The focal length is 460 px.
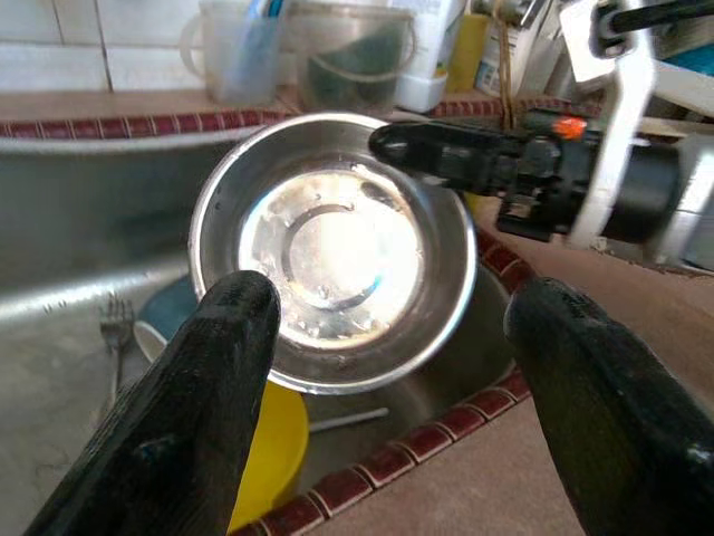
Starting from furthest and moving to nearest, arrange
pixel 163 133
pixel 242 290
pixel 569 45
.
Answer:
pixel 163 133, pixel 569 45, pixel 242 290

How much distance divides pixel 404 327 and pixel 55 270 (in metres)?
0.31

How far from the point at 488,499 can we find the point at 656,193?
14.2 cm

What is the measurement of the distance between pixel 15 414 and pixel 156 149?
0.712 feet

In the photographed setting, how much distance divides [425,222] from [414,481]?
0.14 metres

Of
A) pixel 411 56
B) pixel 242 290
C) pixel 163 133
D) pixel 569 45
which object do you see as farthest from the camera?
pixel 411 56

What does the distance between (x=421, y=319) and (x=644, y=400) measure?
0.18 meters

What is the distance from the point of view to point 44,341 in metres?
0.36

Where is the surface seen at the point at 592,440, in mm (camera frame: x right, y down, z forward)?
(36, 27, 70)

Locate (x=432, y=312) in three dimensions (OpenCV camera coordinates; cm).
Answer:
(3.8, 2.5, 23.8)

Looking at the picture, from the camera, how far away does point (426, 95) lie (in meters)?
0.48

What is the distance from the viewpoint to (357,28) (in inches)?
14.69

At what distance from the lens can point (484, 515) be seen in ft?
0.51

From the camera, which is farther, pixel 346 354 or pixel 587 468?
pixel 346 354

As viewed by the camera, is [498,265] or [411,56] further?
[411,56]

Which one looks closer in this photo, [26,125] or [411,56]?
[26,125]

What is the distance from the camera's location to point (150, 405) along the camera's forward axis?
6.0cm

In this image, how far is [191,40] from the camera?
40.0cm

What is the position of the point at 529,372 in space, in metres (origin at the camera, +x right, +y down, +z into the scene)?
(0.035, 0.022, 0.093)

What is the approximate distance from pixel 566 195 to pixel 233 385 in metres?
0.17

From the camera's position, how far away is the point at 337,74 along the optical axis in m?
0.39

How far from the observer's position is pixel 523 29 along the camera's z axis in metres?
0.54

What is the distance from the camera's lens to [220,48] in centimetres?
38.0
